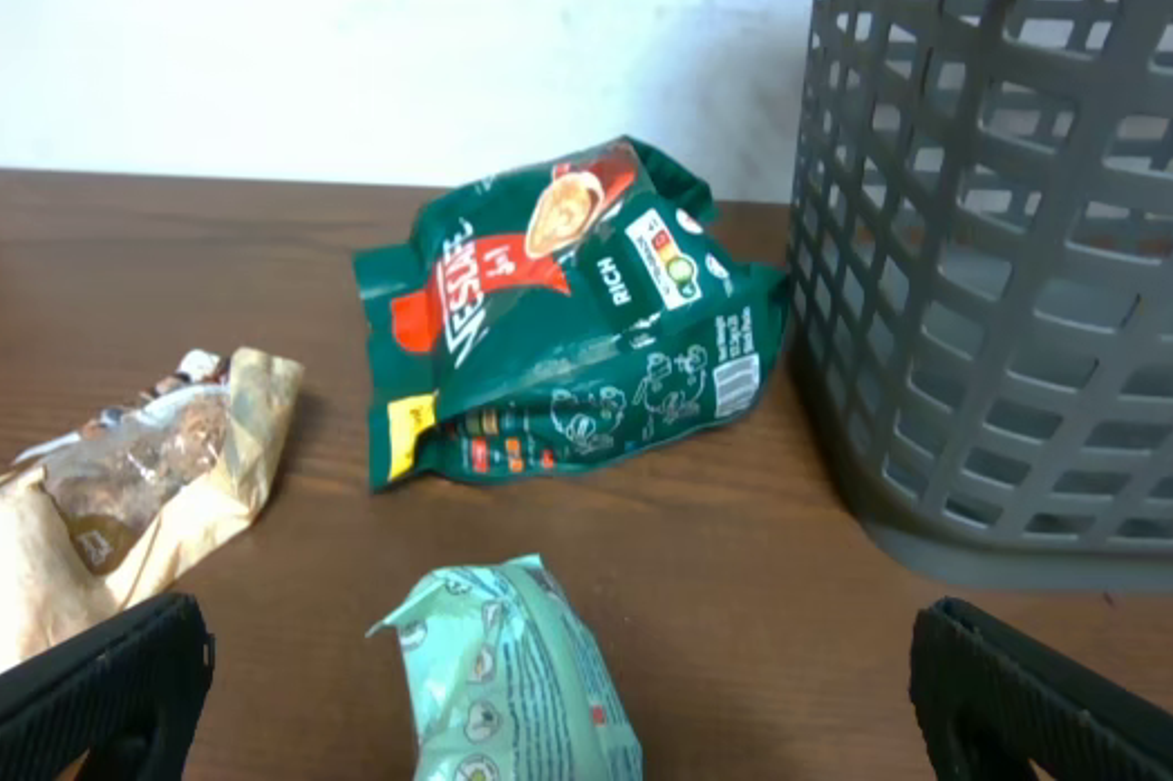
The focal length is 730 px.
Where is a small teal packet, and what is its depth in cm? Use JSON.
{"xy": [520, 717], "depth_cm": 20.1}
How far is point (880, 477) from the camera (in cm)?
28.2
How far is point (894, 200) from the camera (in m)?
0.249
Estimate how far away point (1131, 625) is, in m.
0.281
